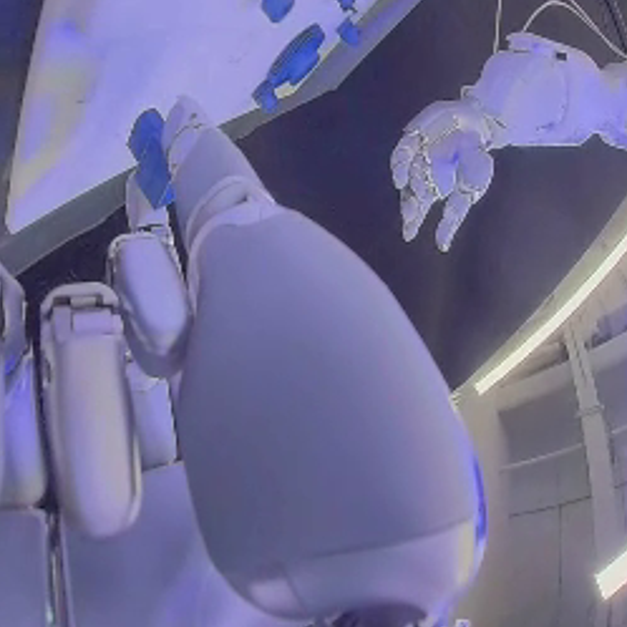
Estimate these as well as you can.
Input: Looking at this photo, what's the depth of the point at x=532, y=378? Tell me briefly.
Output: 2.848 m, roughly.
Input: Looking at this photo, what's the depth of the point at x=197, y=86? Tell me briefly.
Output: 0.176 m, roughly.
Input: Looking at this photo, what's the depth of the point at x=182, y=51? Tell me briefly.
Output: 0.127 m, roughly.
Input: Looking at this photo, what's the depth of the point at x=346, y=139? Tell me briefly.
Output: 1.072 m, roughly.
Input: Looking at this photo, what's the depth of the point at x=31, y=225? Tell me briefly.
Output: 0.144 m, roughly.
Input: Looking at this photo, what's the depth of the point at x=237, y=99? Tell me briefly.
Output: 0.261 m, roughly.
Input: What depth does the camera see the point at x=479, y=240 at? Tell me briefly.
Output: Looks like 1.222 m.
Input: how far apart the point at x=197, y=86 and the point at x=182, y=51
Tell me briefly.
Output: 0.051 m
